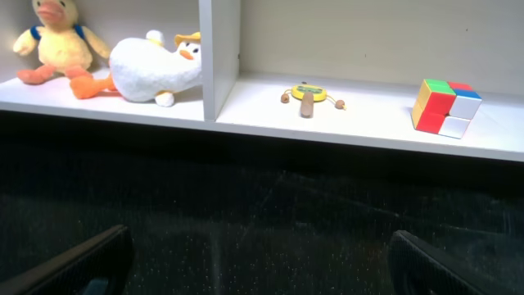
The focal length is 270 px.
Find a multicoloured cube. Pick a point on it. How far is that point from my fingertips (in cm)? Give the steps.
Where the fingertips would meet: at (261, 232), depth ≈ 9.9 cm
Multicoloured cube: at (448, 102), depth ≈ 29.0 cm
Forward = object depth - fingertip depth = 29.0 - 9.9 = 19.1 cm
Right of the fingertips ≈ 20.5 cm
Down from the fingertips ≈ -8.2 cm
Total distance = √(forward² + right² + down²) = √(19.1² + 20.5² + (-8.2)²) = 29.2 cm
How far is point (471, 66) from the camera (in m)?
0.419
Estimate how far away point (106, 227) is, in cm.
28.5
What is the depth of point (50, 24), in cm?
36.7
